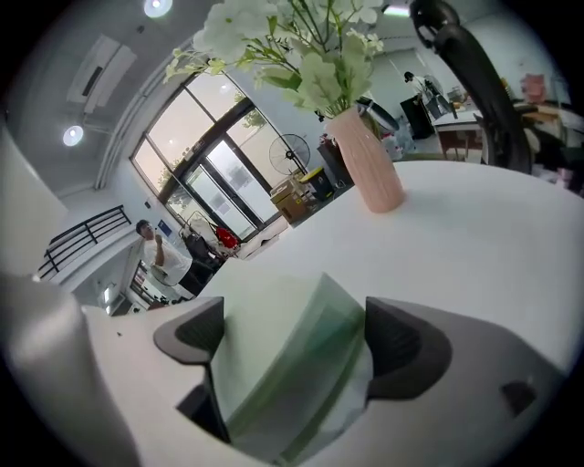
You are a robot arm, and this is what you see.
Which is closer: point [231, 159], point [289, 135]?
point [289, 135]

Please tell me whether point [192, 126] or point [397, 225] is farther from the camera.
point [192, 126]

I want to know how far point [262, 149] is from point [397, 225]. (in metres)
3.25m

